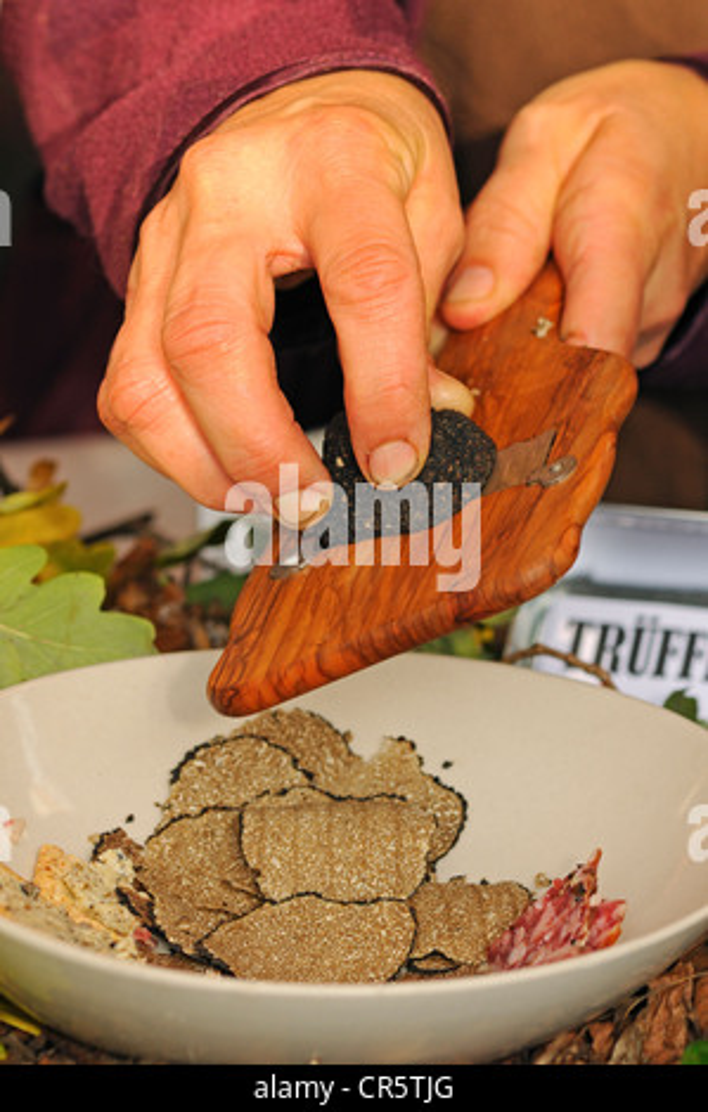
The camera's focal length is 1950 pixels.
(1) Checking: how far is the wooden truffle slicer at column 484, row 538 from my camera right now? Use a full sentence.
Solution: From the viewpoint of this photo, the wooden truffle slicer at column 484, row 538 is 19.8 inches away.
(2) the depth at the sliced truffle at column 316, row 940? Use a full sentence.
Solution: From the viewpoint of this photo, the sliced truffle at column 316, row 940 is 19.2 inches away.
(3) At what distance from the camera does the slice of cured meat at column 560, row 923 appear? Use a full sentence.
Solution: The camera is separated from the slice of cured meat at column 560, row 923 by 19.4 inches.
